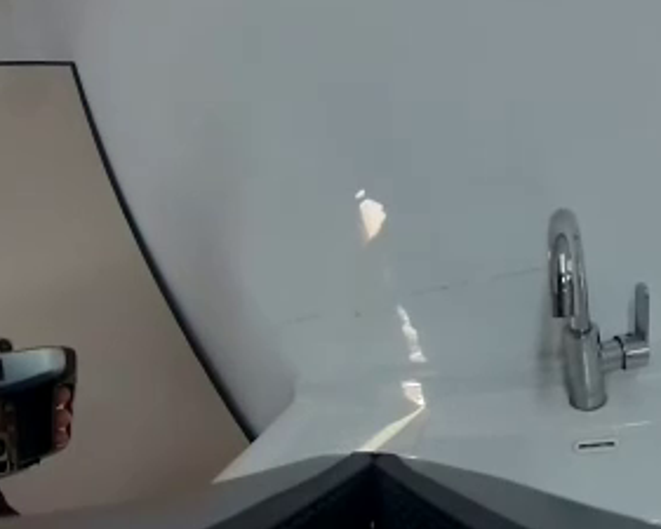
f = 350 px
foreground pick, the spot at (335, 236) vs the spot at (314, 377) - The spot at (335, 236).
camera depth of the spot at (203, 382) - 828mm.
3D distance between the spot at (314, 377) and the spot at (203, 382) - 321mm.
